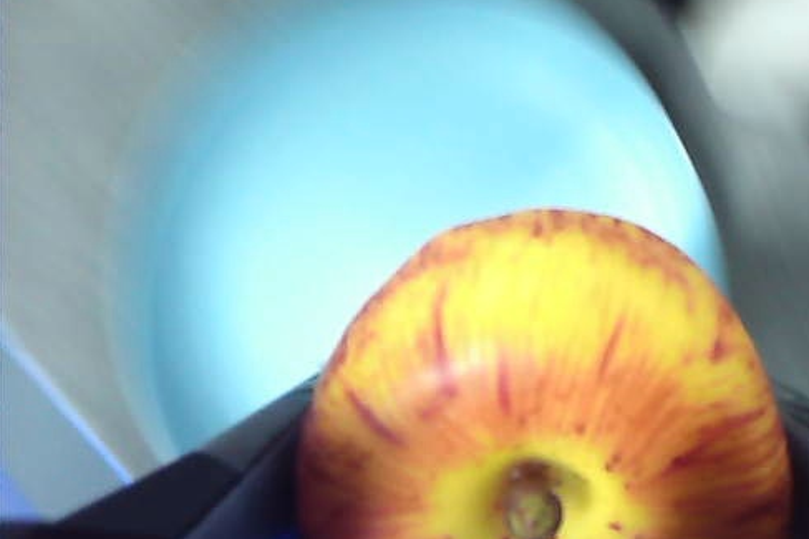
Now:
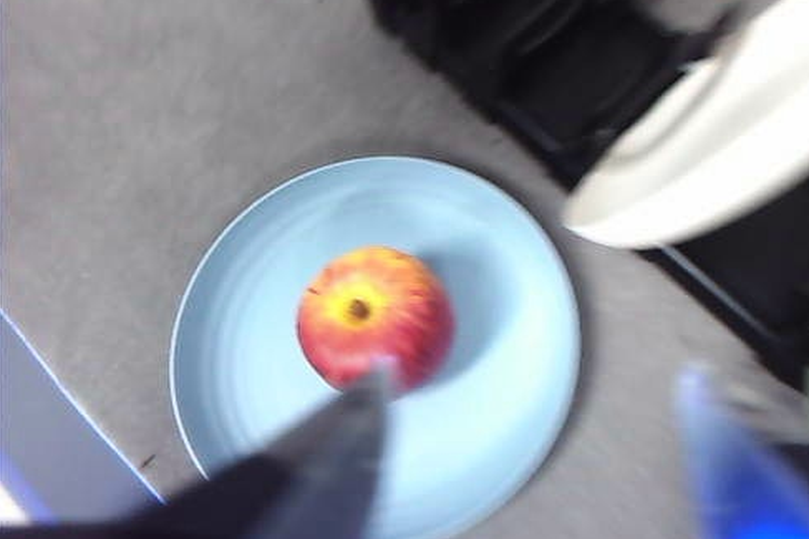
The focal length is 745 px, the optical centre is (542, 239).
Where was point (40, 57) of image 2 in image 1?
out of view
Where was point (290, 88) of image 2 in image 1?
out of view
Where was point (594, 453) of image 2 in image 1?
hidden
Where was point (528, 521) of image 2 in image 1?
out of view
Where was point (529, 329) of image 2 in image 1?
hidden
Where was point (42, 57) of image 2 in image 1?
out of view
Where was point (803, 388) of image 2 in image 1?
out of view
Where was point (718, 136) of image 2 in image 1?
out of view
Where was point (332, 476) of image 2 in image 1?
on the gripper
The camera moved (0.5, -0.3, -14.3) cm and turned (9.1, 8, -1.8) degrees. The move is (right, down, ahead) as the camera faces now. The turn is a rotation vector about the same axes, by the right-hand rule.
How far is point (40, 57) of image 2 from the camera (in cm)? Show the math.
Same point in image 1: out of view, so can't triangulate
Estimated depth ≈ 44.6 cm
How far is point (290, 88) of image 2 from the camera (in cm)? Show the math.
Same point in image 1: out of view, so can't triangulate
Estimated depth ≈ 44.3 cm
